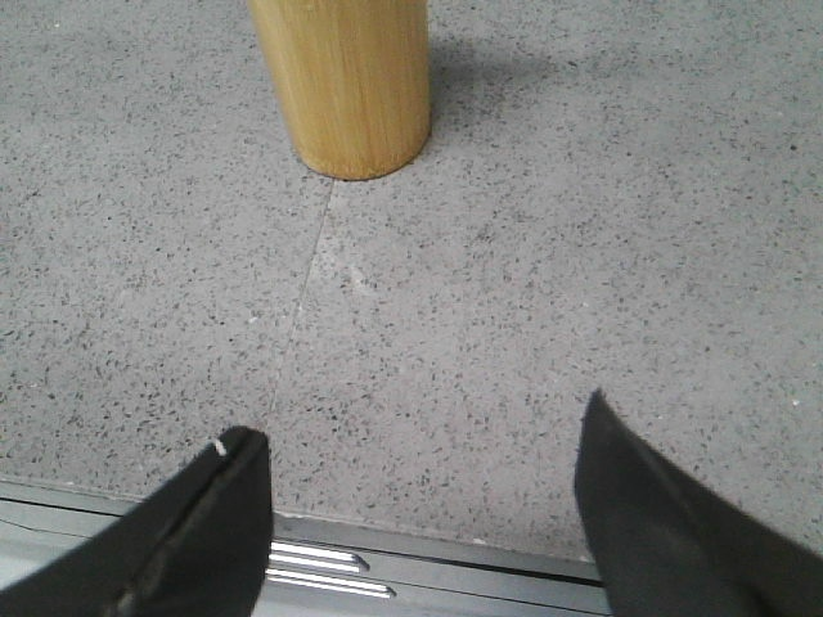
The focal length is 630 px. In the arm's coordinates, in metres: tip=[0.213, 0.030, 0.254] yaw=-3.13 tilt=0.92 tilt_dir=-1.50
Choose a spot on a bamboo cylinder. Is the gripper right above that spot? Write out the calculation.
Bamboo cylinder: pixel (347, 61)
Going straight down, the gripper lands at: (458, 584)
Gap right in the picture ≈ -0.032 m
Gap up in the picture ≈ 0.196 m
Picture right, in the arm's axes = (cos(yaw), sin(yaw)) = (cos(-3.13), sin(-3.13)) = (-1.000, -0.012)
Picture up, in the arm's axes = (-sin(yaw), cos(yaw)) = (0.012, -1.000)
Move = gap right · picture right + gap up · picture up = -0.032 · (-1.000, -0.012) + 0.196 · (0.012, -1.000) = (0.034, -0.196) m
Target = tip + move = (0.213, 0.030) + (0.034, -0.196) = (0.247, -0.166) m
Length of the move = √(0.034² + (-0.196)²) = 0.199 m
Lined up (within 0.02 m)? 0.199 ≥ 0.02, so no
